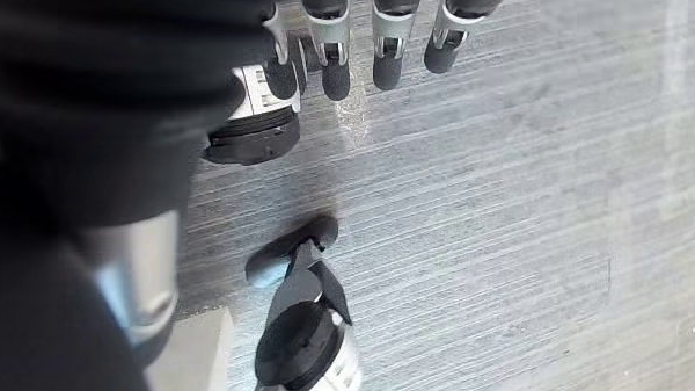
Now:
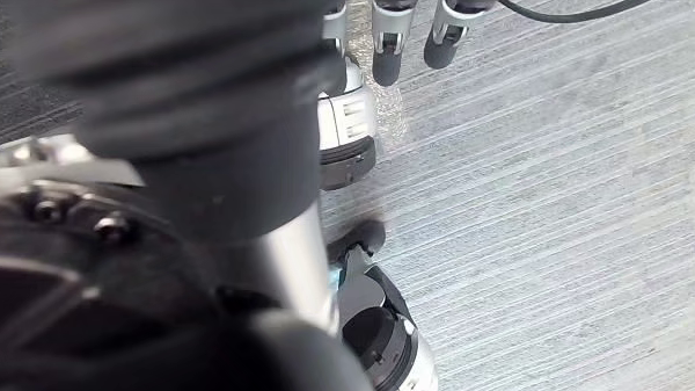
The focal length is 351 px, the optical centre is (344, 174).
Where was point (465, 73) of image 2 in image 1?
[427, 84]
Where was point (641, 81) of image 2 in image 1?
[576, 110]
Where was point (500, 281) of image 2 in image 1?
[442, 282]
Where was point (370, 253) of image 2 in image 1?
[321, 248]
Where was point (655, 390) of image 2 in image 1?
[567, 389]
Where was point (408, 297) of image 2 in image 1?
[355, 294]
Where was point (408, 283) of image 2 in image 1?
[357, 280]
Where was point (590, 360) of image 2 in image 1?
[513, 359]
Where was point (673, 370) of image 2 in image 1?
[583, 371]
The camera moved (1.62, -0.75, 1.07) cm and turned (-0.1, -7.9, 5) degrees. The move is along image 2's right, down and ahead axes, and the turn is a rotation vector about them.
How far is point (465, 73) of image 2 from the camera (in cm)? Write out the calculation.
Same point in image 1: (427, 84)
Lens distortion: small
With the camera's turn undone = (427, 84) rotated by (0.1, 7.9, -5) degrees = (471, 70)
Disparity in x = 471 - 465 = 6 px, too small to triangulate
Estimated depth ~ 60.3 cm
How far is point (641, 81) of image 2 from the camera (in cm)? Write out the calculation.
Same point in image 1: (576, 110)
Lens distortion: small
With the camera's turn undone = (576, 110) rotated by (0.1, 7.9, -5) degrees = (646, 78)
Disparity in x = 646 - 641 = 5 px, too small to triangulate
Estimated depth ~ 63.8 cm
